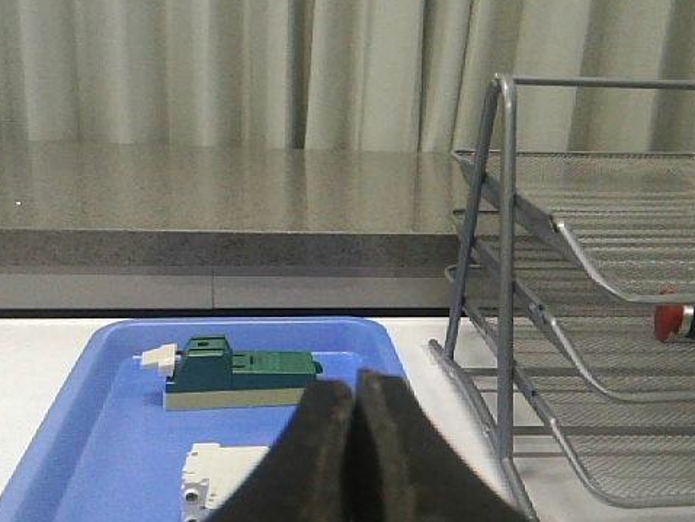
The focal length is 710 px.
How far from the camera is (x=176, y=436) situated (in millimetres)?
513

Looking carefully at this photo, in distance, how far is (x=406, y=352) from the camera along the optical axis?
67.1 cm

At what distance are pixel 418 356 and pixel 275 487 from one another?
23.30 inches

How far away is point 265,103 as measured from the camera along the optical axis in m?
1.21

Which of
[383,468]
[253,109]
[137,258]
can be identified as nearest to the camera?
[383,468]

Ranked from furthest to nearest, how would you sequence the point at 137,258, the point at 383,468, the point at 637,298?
the point at 137,258 > the point at 637,298 > the point at 383,468

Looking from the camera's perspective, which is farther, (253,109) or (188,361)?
(253,109)

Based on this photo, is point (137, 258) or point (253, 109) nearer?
point (137, 258)

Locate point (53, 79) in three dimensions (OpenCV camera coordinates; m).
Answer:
(-0.482, -0.297, 1.187)

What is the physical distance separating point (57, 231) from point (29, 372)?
0.495 feet

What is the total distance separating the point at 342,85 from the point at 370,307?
1.923ft

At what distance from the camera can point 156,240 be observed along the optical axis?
0.71 meters

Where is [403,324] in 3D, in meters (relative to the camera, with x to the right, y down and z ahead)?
(0.058, 0.066, 0.735)

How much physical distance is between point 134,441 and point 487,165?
0.33m

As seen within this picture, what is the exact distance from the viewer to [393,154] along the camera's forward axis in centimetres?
121.3

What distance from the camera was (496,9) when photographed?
3.908 ft

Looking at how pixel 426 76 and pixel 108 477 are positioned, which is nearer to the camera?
pixel 108 477

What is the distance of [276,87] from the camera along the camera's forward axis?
1.20m

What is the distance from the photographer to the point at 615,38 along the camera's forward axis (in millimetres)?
1220

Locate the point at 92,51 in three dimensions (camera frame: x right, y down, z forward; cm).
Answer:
(-41.3, -33.9, 117.4)

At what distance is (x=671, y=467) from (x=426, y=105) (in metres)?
0.86

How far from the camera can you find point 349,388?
0.11 metres

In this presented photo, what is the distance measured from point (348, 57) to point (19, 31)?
523 millimetres
